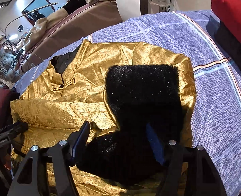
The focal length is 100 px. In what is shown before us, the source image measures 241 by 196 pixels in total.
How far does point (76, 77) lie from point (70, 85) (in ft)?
0.078

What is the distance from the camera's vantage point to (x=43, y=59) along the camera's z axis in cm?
83.4

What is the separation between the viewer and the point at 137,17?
0.249 meters

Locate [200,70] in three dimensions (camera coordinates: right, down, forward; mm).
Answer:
(147, -49, 144)

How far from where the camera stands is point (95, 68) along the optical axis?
19.5 cm

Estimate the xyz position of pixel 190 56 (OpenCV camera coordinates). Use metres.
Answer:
(0.140, -0.080, 0.159)

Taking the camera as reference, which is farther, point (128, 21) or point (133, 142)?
point (128, 21)

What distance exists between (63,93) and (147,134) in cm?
19.4

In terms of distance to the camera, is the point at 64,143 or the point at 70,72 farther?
the point at 70,72

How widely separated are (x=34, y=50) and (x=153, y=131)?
123.0cm

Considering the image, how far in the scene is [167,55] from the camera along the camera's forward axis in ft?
0.492

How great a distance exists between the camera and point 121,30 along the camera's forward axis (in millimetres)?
246

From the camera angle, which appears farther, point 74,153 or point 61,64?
point 61,64

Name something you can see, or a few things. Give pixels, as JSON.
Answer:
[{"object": "red padded pillow", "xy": [233, 10]}, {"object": "person", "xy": [3, 61]}]

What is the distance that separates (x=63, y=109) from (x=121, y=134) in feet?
0.316

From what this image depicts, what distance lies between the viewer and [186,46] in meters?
0.170

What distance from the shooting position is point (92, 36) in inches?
11.04

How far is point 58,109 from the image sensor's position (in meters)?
0.146
